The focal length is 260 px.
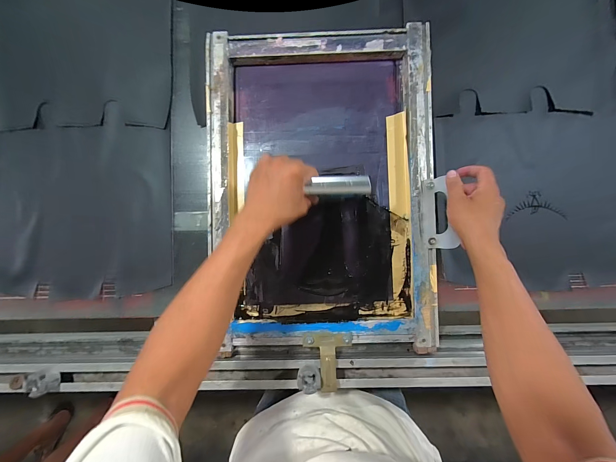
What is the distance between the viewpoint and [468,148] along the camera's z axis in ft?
1.628

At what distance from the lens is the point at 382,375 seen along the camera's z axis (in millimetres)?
484

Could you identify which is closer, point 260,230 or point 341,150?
point 260,230

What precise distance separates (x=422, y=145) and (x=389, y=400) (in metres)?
0.481

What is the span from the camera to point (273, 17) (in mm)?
510

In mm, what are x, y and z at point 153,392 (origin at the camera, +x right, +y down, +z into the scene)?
(-143, 149, 245)

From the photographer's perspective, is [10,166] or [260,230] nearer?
[260,230]

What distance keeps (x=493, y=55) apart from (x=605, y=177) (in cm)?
30.4

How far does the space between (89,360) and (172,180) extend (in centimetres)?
37.2

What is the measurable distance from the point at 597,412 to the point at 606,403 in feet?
6.080

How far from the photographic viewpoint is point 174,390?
0.856ft

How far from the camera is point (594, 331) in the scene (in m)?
0.476

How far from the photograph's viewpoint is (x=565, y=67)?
0.509m

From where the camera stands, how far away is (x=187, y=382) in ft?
0.898

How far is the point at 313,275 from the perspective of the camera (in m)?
0.489

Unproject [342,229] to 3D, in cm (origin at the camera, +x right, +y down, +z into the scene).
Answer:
(6.4, -0.2, 48.8)

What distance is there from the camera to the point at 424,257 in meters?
0.460

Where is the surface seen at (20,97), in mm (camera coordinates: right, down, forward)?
(-535, -248, 491)

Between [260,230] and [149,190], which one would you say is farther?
[149,190]

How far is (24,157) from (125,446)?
58.1cm

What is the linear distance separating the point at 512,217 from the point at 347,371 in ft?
1.372
